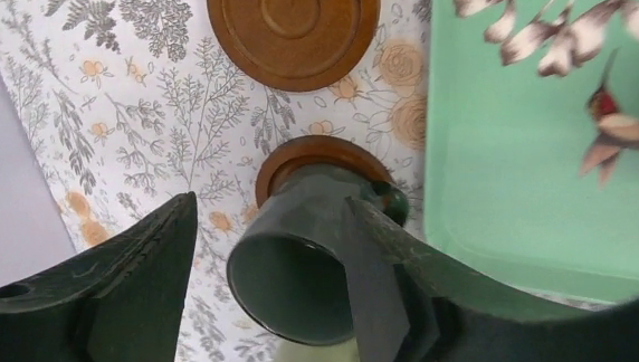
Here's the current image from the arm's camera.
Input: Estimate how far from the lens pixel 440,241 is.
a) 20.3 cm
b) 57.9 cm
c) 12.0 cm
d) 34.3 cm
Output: d) 34.3 cm
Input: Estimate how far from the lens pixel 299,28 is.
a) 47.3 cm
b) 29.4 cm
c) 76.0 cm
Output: b) 29.4 cm
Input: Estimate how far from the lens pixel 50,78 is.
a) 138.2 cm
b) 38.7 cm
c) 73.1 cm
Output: b) 38.7 cm
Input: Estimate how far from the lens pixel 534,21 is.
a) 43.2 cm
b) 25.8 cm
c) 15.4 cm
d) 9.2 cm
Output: b) 25.8 cm
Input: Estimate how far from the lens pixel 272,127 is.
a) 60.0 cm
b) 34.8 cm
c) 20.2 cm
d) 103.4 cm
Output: b) 34.8 cm
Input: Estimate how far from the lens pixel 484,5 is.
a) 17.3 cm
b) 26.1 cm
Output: b) 26.1 cm
